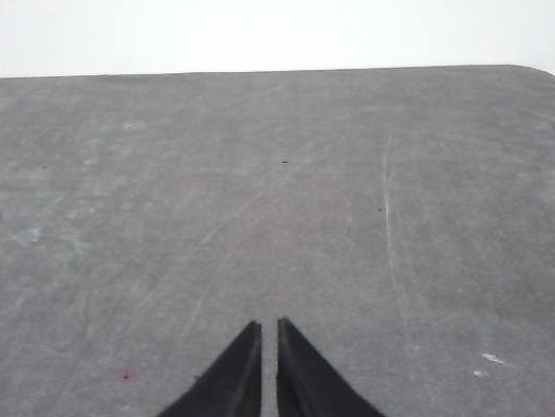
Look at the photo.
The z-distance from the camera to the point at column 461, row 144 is 48 centimetres.
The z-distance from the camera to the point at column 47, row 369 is 25 centimetres.
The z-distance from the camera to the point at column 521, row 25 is 67 centimetres.
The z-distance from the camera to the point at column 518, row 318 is 28 centimetres.
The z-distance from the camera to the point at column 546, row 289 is 30 centimetres.
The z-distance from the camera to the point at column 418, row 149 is 47 centimetres.
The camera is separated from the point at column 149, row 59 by 68 centimetres.
